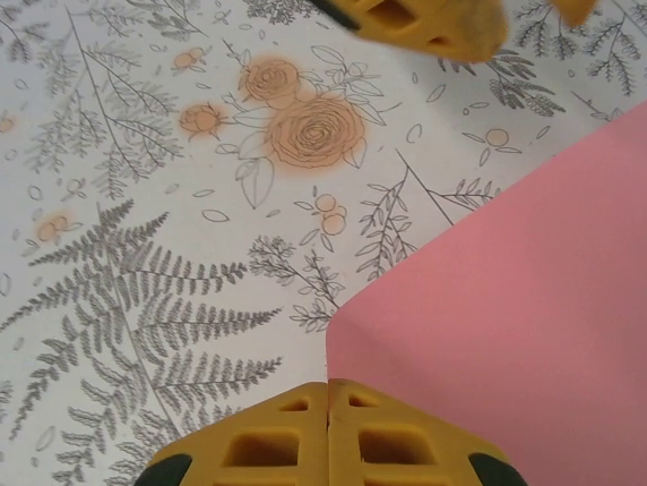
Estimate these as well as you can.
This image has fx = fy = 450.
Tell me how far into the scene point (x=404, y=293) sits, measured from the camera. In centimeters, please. 15.3 cm.
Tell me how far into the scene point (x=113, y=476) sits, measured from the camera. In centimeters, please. 14.5 cm.
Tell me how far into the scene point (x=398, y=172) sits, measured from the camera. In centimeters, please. 18.3 cm.
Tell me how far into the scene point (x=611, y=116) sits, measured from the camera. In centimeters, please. 18.1 cm.
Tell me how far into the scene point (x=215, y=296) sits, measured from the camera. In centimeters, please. 16.9 cm.
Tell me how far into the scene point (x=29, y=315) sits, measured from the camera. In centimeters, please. 17.7 cm.
